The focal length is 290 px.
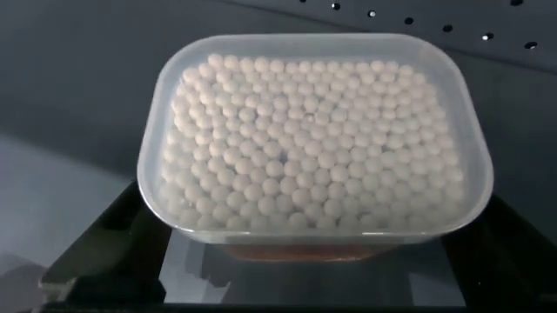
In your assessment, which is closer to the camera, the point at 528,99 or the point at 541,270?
the point at 541,270

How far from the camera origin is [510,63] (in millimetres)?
197

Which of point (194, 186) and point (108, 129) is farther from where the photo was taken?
point (108, 129)

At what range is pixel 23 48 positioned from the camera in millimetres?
239

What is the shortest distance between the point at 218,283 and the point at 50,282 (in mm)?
87

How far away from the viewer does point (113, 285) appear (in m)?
0.066

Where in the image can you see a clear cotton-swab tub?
[318,130]

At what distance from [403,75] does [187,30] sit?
19.7 centimetres

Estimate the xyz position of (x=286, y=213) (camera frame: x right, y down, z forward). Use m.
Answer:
(0.003, 0.015, 0.076)

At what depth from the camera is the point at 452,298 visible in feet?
0.440

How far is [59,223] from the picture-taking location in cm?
16.7

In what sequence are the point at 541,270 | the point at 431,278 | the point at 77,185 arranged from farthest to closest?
the point at 77,185 → the point at 431,278 → the point at 541,270

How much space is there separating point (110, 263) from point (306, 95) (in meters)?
0.068

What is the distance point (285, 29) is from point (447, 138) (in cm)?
17.8

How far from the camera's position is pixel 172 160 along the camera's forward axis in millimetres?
84

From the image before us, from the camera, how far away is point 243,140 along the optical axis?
0.276 feet

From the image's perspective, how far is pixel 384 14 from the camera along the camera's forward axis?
0.200 metres

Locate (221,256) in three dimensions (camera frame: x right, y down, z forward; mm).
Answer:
(-26, 50, 147)
